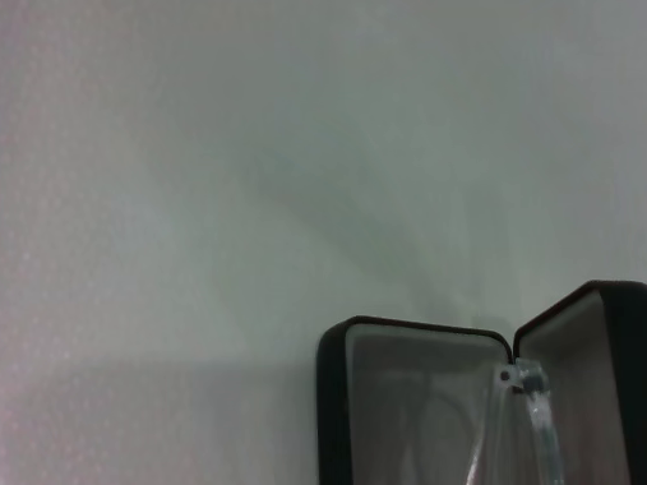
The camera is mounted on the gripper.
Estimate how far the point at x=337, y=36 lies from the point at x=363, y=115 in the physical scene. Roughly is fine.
0.03 m.
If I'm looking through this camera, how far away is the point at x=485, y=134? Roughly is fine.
0.26 m.
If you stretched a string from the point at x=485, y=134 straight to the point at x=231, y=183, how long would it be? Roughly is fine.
0.10 m.
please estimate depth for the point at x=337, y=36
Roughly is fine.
0.25 m.
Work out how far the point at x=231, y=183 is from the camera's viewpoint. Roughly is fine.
0.21 m.
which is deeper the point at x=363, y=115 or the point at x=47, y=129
The point at x=363, y=115.
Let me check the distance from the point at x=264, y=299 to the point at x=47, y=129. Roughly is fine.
0.07 m.
